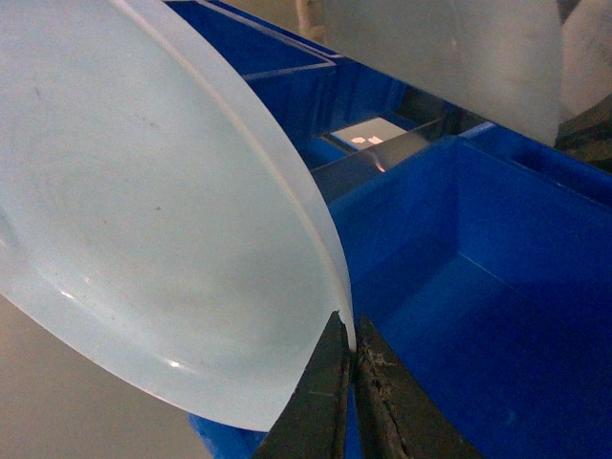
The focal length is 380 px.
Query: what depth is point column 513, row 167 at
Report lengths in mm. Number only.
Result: 473
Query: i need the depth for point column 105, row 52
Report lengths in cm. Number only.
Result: 8.9
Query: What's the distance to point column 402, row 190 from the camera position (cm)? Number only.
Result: 46.5
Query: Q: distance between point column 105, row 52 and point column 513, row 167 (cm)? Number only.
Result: 48.9
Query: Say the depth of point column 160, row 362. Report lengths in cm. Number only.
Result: 18.0
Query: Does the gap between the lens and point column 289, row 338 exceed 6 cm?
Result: yep
